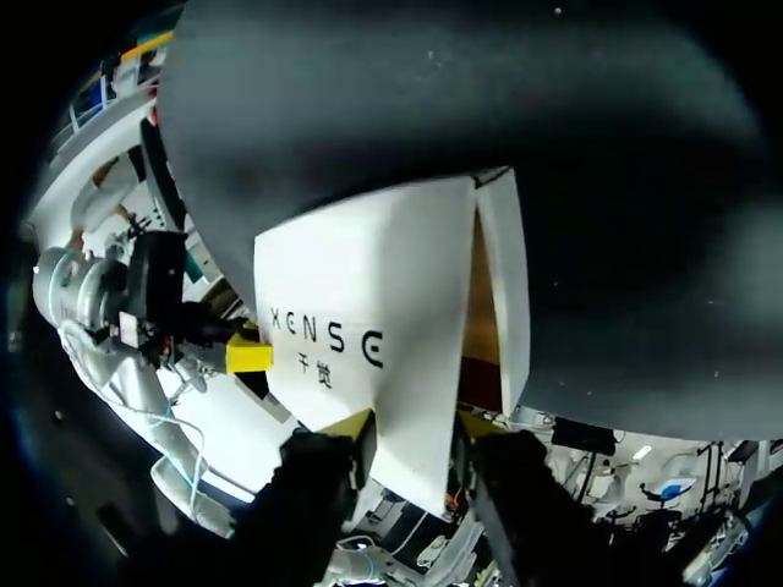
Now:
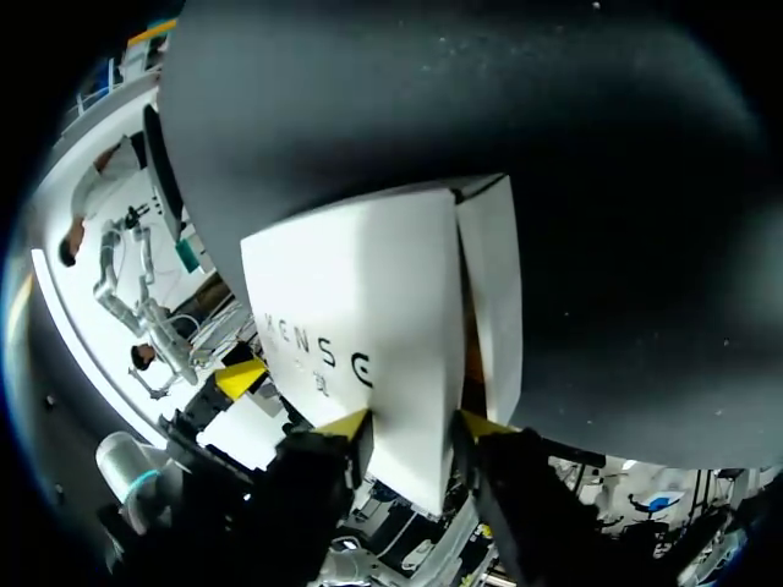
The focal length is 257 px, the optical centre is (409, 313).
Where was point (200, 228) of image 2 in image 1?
[206, 232]
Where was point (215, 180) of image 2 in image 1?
[221, 185]
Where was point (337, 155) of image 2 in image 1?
[342, 155]
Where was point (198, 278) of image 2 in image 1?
[203, 287]
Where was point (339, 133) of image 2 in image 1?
[344, 134]
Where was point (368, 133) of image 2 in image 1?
[371, 133]
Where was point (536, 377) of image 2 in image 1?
[539, 352]
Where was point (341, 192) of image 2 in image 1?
[348, 188]
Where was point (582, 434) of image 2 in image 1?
[589, 410]
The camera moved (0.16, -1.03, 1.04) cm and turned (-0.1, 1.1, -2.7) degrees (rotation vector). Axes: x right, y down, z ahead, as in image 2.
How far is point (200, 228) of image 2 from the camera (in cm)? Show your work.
Same point in image 1: (206, 232)
Lens distortion: too large to triangulate
Depth ≈ 42.1 cm
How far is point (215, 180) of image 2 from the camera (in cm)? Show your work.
Same point in image 1: (221, 185)
Lens distortion: too large to triangulate
Depth ≈ 22.2 cm
